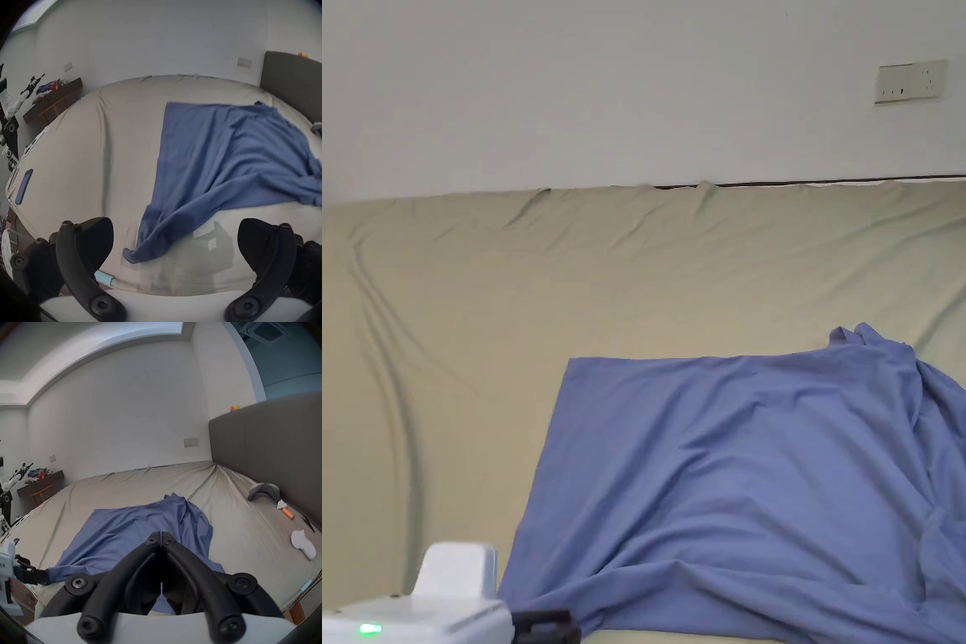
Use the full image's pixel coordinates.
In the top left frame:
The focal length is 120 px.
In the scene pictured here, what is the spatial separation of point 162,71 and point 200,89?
73.4 cm

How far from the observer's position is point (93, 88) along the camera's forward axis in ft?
4.097

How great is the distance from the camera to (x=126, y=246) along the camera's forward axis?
5.70 inches

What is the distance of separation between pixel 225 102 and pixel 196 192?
1.634 feet

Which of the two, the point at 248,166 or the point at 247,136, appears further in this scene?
the point at 247,136

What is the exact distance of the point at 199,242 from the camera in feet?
0.439

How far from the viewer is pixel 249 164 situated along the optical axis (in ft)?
0.645

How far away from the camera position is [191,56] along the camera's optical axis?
895mm

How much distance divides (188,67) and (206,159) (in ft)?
4.149

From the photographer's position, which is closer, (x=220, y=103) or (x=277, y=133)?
(x=277, y=133)

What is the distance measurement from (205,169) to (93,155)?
269mm

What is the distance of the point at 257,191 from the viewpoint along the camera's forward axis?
0.501ft

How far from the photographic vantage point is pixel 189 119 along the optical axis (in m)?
0.360

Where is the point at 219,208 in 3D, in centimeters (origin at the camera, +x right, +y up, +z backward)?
(8.5, -7.0, -15.3)

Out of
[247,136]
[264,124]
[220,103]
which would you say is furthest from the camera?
[220,103]

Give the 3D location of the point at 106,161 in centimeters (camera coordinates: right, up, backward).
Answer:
(-12.9, -0.1, -26.5)

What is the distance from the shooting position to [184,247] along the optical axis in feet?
0.433
